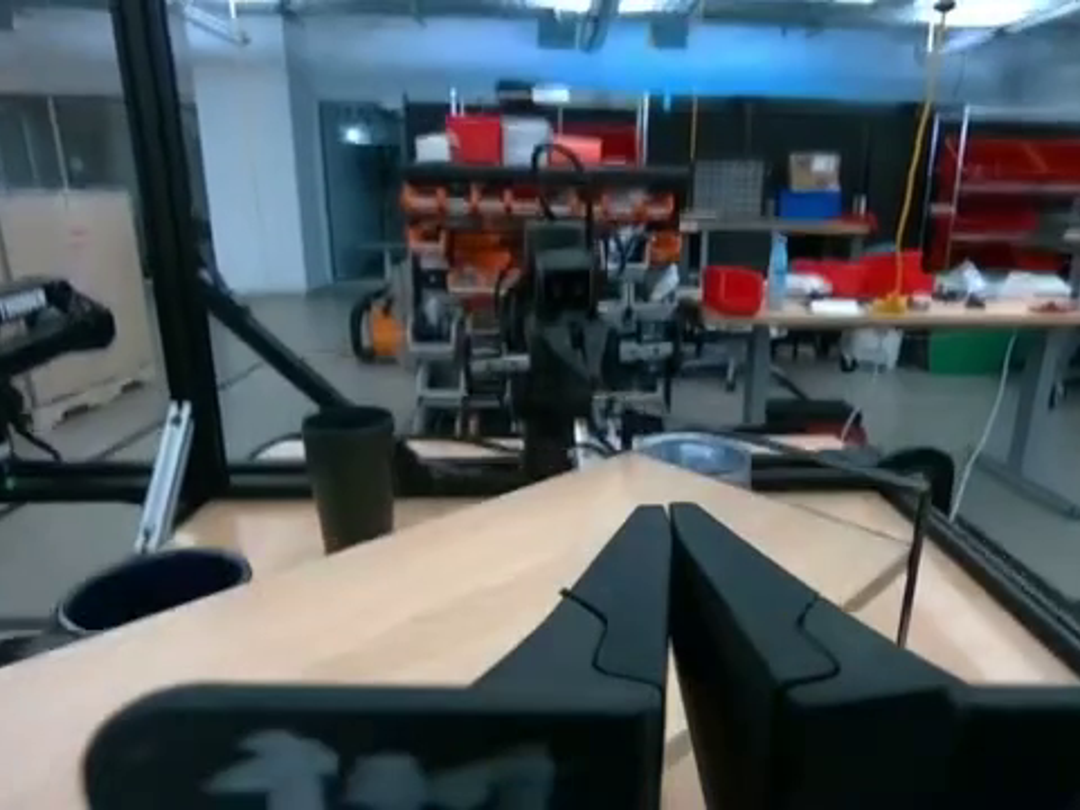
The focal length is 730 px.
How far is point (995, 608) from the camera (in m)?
0.570
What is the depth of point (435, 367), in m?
2.440
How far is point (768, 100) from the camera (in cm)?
473.9
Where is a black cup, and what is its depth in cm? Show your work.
Pixel: (347, 430)
Edges: (311, 483), (391, 472)
Size in pixels = sqrt((391 - 311)**2 + (483 - 472)**2) = 81 px
Actual size ~ 6.5 cm
Depth = focal length * actual size / size in pixels = 730 * 6.5 / 81 = 58.6 cm
